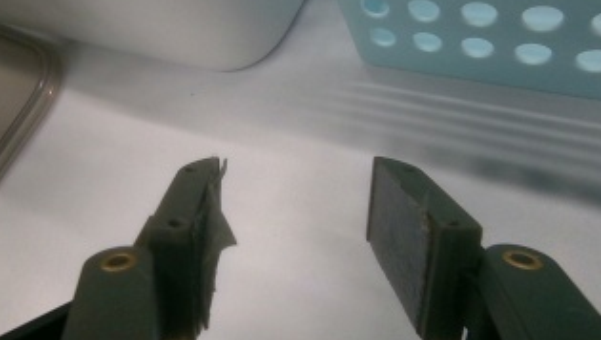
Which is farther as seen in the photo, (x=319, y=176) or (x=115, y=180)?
(x=115, y=180)

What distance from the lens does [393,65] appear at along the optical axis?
160mm

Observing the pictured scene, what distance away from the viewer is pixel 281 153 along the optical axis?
164 millimetres

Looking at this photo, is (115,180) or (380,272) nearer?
(380,272)

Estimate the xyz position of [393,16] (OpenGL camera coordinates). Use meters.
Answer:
(0.029, 0.048, -0.131)

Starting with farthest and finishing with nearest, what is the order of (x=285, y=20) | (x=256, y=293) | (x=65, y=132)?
(x=65, y=132), (x=285, y=20), (x=256, y=293)

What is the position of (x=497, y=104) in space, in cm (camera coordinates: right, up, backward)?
(6.5, 2.2, -14.5)

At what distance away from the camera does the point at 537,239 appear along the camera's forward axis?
127 mm

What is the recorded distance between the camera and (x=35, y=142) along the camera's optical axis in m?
0.21

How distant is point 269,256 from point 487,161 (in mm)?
79

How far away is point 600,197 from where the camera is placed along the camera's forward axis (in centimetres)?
12.6

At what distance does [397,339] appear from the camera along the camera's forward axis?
127 mm

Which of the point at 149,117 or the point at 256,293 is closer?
the point at 256,293

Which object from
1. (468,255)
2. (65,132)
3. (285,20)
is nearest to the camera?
(468,255)

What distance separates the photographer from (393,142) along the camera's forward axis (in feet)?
0.50

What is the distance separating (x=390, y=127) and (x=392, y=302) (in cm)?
6.1

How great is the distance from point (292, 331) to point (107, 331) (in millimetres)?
93

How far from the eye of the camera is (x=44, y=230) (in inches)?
7.44

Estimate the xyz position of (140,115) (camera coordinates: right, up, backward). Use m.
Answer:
(-0.079, 0.027, -0.197)

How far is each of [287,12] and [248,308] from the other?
0.397ft

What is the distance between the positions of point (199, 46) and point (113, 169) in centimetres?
7.2

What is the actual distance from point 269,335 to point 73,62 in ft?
0.64

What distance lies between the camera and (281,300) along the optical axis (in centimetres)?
14.2
